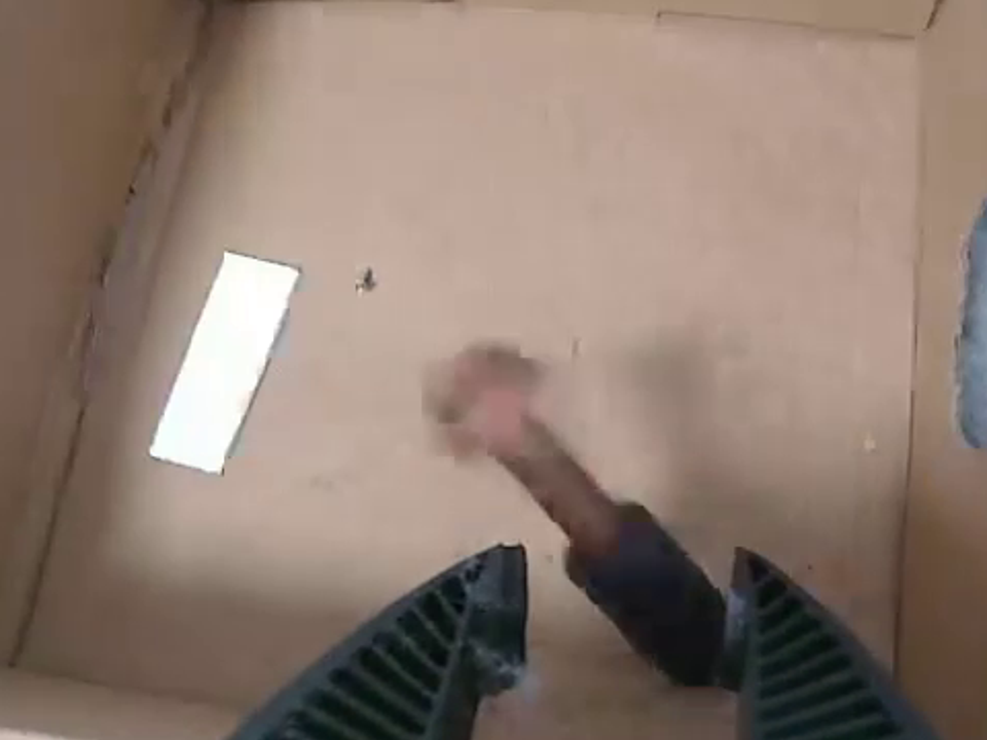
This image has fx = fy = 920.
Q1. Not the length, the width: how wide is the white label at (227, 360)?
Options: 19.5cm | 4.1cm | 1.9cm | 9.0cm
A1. 1.9cm

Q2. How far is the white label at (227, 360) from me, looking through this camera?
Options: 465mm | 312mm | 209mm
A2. 209mm

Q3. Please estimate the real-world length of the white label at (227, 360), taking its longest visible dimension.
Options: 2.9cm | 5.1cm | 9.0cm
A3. 5.1cm

